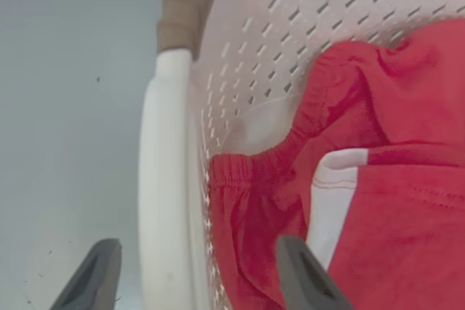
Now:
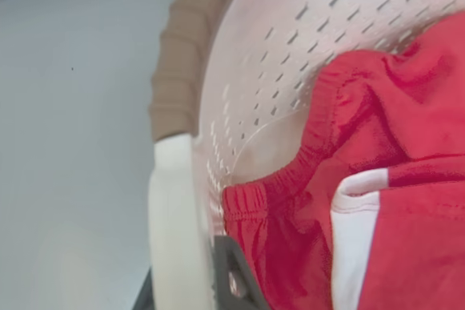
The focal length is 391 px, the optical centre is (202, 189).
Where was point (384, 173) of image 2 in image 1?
[364, 152]
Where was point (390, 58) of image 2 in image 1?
[383, 50]
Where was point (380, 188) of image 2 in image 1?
[359, 165]
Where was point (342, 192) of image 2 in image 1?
[324, 164]
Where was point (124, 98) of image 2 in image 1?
[131, 62]
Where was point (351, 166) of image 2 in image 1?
[335, 145]
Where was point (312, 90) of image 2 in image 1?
[307, 75]
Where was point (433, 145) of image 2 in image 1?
[411, 131]
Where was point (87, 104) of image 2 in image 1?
[95, 62]
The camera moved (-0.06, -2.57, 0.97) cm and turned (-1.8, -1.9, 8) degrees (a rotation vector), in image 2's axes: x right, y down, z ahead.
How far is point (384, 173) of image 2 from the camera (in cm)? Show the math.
Same point in image 1: (364, 152)
Lens distortion: small
Corrected for the turn = (364, 152) rotated by (1.8, 1.9, -8) degrees = (372, 115)
Shift in y = 115 − 173 = -58 px
Pixels from centre = 115 − 189 = -74 px
Depth = (focal length × move down − pixels from centre × move ahead) / shift = (391 × (-2.57) − (-74) × 0.97) / (-58) = (-1004.87 − (-71.78)) / (-58) = -933.09 / (-58) = 16.1 cm
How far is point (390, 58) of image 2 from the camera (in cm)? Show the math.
Same point in image 1: (383, 50)
Lens distortion: small
Corrected for the turn = (383, 50) rotated by (1.8, 1.9, -8) degrees = (379, 8)
Shift in y = 8 − 58 = -50 px
Pixels from centre = 8 − 189 = -181 px
Depth = (focal length × move down − pixels from centre × move ahead) / shift = (391 × (-2.57) − (-181) × 0.97) / (-50) = (-1004.87 − (-175.57)) / (-50) = -829.3 / (-50) = 16.6 cm
